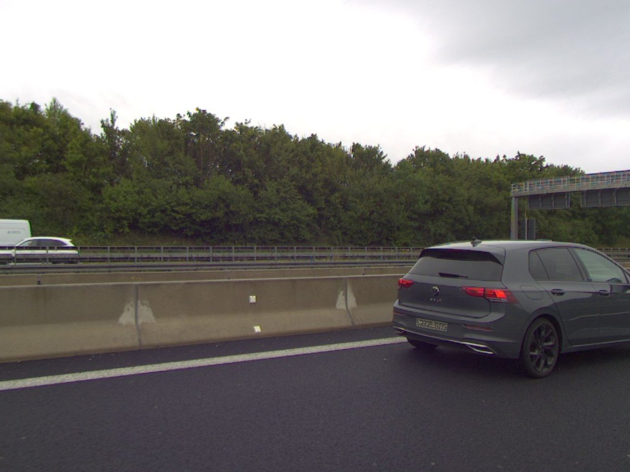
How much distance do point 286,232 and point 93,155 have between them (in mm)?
19502

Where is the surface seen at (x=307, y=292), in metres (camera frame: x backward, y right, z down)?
(-8.24, -0.13, 0.84)

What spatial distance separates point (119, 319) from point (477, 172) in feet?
241

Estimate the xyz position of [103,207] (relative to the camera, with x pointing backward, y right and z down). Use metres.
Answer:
(-42.53, -17.83, -2.36)

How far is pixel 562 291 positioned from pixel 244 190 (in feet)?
140

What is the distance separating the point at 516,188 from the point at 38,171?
5390cm

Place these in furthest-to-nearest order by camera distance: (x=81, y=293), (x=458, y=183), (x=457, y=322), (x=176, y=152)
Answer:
(x=458, y=183)
(x=176, y=152)
(x=81, y=293)
(x=457, y=322)

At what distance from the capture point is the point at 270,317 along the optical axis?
303 inches

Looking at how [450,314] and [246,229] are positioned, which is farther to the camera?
[246,229]

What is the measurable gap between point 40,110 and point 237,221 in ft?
66.9

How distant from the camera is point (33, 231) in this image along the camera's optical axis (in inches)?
1064

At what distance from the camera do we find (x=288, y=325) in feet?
25.7

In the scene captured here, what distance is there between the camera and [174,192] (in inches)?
1766

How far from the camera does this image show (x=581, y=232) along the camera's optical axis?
3321 inches

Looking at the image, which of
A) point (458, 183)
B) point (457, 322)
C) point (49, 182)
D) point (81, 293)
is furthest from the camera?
point (458, 183)

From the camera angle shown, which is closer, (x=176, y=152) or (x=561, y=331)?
(x=561, y=331)

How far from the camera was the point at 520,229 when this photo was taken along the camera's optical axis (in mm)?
72366

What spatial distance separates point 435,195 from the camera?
215 ft

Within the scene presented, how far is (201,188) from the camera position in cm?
4581

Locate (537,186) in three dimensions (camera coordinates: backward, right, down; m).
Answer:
(-64.92, 25.47, -5.49)

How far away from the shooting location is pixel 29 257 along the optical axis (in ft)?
71.5

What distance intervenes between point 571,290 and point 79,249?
23438 millimetres

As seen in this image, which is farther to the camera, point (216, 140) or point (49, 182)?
point (216, 140)
